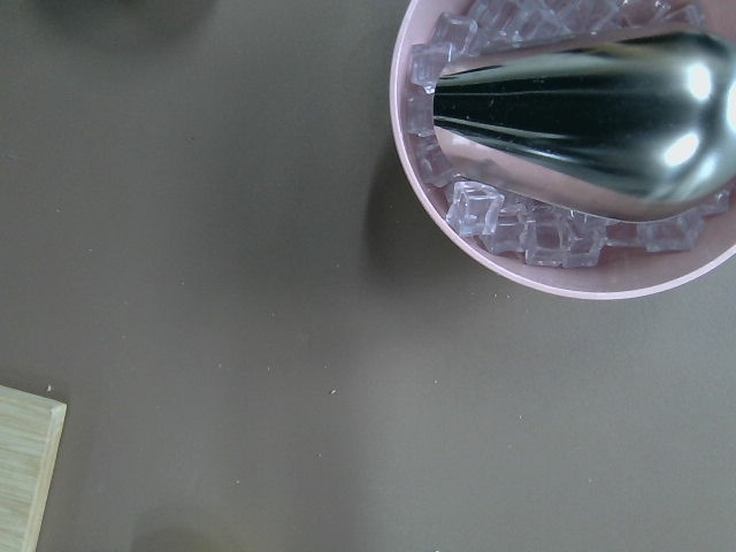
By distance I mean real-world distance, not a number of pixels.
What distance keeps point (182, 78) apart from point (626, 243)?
0.300 meters

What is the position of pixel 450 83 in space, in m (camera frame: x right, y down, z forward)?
(0.041, -0.096, 0.267)

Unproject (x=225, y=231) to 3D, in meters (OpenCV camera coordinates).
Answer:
(-0.097, -0.029, 0.359)

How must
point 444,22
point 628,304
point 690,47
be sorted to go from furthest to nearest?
point 628,304, point 444,22, point 690,47

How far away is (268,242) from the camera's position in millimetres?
358

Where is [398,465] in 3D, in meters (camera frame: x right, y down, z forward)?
(0.019, 0.127, 0.355)

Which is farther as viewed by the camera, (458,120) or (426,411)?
(426,411)

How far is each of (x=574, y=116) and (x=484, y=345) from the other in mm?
161

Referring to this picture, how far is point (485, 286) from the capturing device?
35.4 centimetres

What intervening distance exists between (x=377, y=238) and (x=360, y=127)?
2.98 inches

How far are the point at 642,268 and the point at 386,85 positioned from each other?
0.642ft

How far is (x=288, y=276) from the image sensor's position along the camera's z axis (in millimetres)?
358

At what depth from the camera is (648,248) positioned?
0.957 feet

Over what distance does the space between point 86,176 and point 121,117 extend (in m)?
0.046

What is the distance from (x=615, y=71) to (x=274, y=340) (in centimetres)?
25.2

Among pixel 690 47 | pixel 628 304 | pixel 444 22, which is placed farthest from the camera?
pixel 628 304

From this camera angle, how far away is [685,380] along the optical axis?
1.146 ft

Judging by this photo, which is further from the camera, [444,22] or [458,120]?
[444,22]

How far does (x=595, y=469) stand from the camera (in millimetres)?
351

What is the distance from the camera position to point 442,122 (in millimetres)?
268

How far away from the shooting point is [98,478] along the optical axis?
361mm

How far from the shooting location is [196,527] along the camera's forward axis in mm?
359

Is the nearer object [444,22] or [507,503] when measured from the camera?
[444,22]
